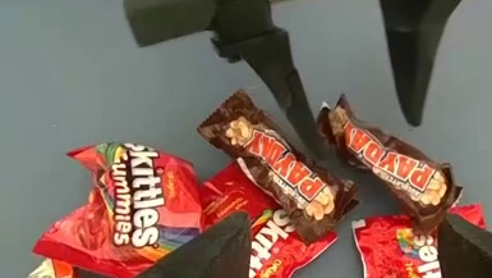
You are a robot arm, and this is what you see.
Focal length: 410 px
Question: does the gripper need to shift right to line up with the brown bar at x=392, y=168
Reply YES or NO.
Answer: YES.

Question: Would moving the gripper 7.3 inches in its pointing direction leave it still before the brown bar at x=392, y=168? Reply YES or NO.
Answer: NO.

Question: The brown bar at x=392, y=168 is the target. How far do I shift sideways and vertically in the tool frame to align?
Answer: Right: 1.2 inches; down: 0.9 inches.

